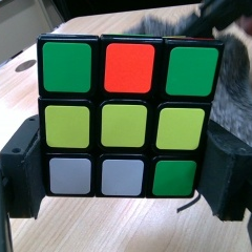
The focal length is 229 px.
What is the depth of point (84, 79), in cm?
7.9
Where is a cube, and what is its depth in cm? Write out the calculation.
Pixel: (128, 114)
Opposite edges: (38, 114), (208, 117)
Apparent size = sqrt((208 - 38)^2 + (117 - 114)^2) = 170 px
Actual size ≈ 6.1 cm
Distance = focal length * actual size / apparent size = 229 * 6.1 / 170 = 8.2 cm
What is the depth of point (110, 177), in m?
0.089
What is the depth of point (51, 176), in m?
0.090
